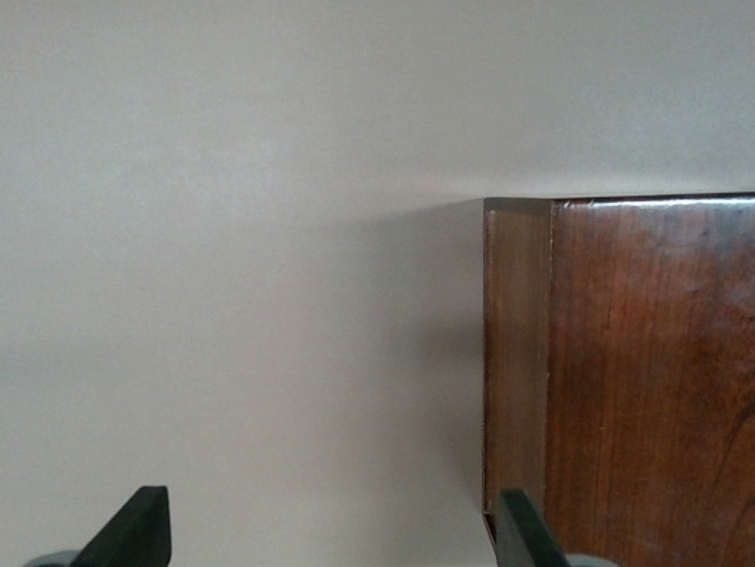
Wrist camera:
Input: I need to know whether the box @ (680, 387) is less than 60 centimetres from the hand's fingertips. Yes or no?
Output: Yes
